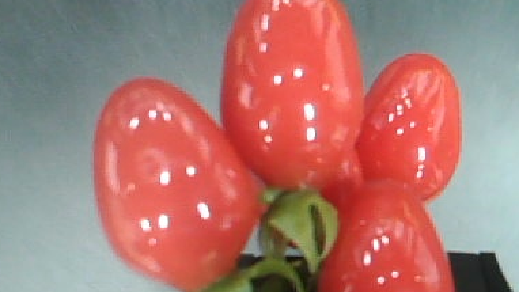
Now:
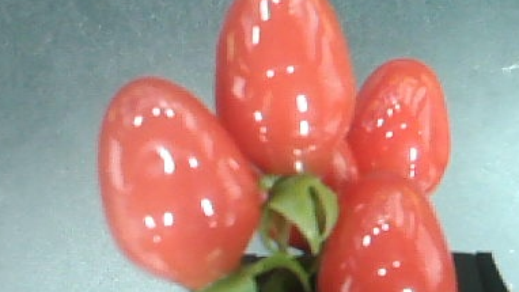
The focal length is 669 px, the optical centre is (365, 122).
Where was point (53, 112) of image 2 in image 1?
[31, 104]
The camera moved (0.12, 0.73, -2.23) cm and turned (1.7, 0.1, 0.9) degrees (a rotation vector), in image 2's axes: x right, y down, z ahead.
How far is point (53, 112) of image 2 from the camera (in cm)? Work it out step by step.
In image 1: (31, 104)
Lens distortion: small
Corrected for the turn = (31, 104) rotated by (-1.7, -0.1, -0.9) degrees = (30, 129)
Parallax in x = 30 - 53 = -23 px
Pixels from centre = 30 - 365 = -335 px
Depth = (focal length · move right - pixels from centre · move ahead) / parallax = (669 · 0.12 - (-335) · (-2.23)) / (-23) = (80.28 - 747.05) / (-23) = -666.77 / (-23) = 29.0 cm
